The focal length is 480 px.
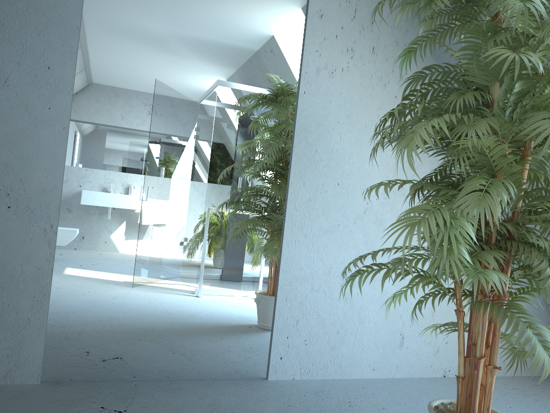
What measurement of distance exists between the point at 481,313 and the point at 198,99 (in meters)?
1.60

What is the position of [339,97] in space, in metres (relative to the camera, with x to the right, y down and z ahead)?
(0.35, -0.60, 2.62)

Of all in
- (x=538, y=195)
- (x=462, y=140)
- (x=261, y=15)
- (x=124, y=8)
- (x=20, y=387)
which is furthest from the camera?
(x=261, y=15)

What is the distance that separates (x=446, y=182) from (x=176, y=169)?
4.19ft

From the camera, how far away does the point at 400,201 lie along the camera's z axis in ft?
9.06

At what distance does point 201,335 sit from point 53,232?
87cm

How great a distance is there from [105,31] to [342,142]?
132 cm

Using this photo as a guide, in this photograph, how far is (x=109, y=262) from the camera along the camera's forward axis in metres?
2.26

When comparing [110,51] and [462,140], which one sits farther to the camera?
[110,51]

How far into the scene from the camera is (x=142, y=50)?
2282mm

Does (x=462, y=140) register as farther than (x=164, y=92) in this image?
No

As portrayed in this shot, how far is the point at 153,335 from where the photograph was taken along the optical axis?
2.34m

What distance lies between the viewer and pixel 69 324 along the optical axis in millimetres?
2209

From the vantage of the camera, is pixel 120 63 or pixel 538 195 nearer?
pixel 538 195

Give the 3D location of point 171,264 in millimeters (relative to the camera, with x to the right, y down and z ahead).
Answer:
(-511, 288, 2356)

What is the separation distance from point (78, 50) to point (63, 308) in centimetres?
119

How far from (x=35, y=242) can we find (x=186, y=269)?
0.69m

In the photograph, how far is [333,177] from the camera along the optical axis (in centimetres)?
262

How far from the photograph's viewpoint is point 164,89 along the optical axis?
7.62 ft

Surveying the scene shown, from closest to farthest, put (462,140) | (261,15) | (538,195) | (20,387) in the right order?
(462,140) < (538,195) < (20,387) < (261,15)

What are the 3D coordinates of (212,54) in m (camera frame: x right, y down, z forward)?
(-0.31, -0.76, 2.40)

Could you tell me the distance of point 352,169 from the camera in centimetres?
265

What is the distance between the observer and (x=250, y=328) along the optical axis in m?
2.50
